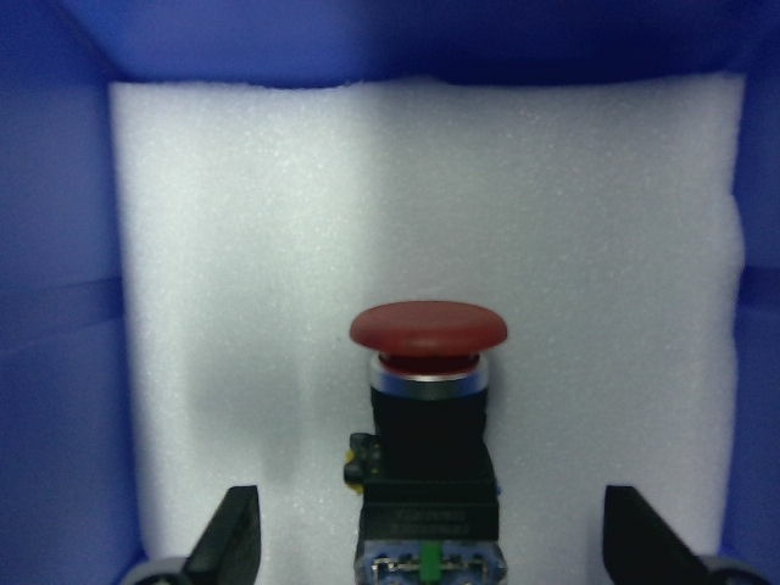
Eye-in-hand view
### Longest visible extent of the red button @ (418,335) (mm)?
Roughly 37 millimeters.

